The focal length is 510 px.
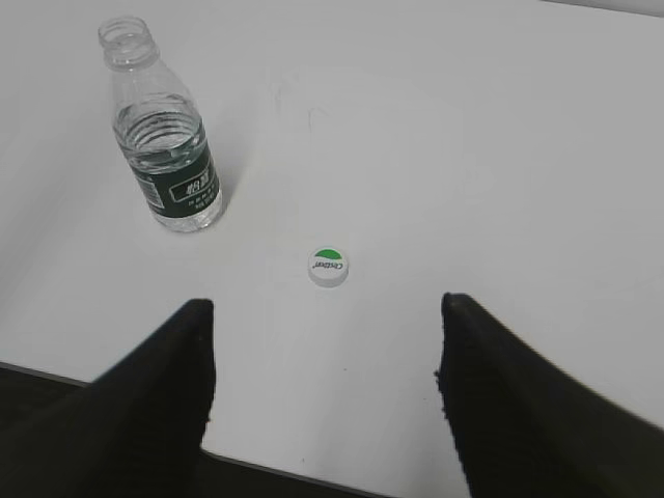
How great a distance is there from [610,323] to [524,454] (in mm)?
361

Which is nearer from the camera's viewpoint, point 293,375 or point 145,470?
point 145,470

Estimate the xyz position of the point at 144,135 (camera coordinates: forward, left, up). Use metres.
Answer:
(0.338, 0.125, 0.062)

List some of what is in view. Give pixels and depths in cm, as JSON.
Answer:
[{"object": "cap", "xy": [328, 266], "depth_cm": 39.4}]

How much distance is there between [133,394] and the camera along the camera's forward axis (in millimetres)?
79

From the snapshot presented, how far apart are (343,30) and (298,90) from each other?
11.6 cm

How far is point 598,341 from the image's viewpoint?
376 mm

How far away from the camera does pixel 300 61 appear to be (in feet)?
1.835

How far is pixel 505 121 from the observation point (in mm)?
510

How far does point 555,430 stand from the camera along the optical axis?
69mm

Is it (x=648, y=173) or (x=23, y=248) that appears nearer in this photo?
(x=23, y=248)

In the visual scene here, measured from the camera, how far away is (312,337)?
37.4 centimetres

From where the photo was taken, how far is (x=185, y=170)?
0.367 meters

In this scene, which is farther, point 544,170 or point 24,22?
point 24,22

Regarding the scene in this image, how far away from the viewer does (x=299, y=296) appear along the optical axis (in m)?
0.394

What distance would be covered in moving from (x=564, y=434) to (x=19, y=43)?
670mm

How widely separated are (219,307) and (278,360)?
63 mm

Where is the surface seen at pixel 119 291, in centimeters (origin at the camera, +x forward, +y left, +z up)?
(39.2, 16.4, -4.7)
